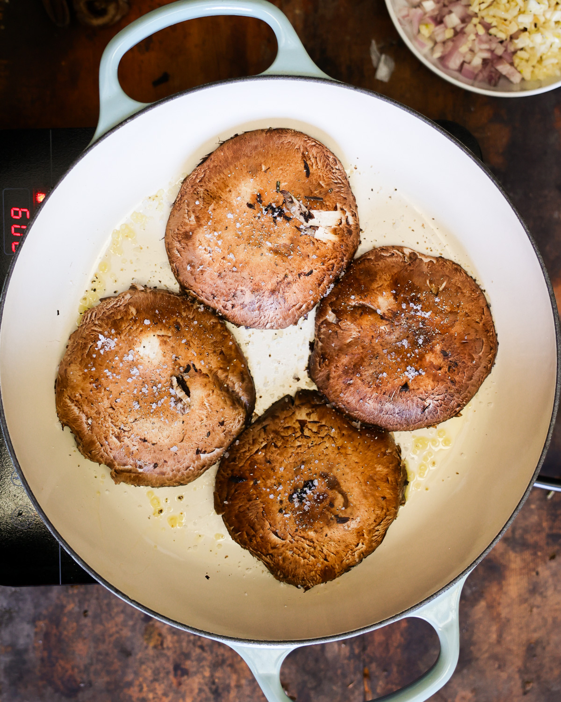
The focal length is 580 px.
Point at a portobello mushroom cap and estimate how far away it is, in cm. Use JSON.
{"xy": [153, 387], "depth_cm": 31.8}
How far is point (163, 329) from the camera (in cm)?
32.0
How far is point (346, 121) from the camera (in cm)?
33.2
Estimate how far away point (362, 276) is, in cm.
32.9
